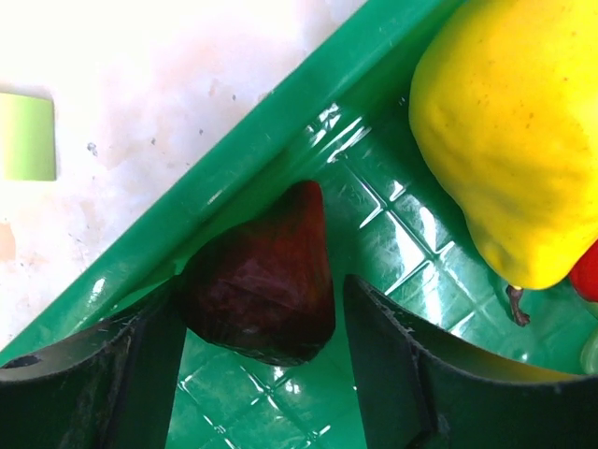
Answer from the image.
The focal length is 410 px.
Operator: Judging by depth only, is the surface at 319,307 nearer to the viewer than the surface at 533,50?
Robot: No.
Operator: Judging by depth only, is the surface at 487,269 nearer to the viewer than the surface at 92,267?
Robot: No.
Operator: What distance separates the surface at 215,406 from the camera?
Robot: About 16.1 cm.
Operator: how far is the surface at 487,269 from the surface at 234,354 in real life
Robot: About 10.1 cm.
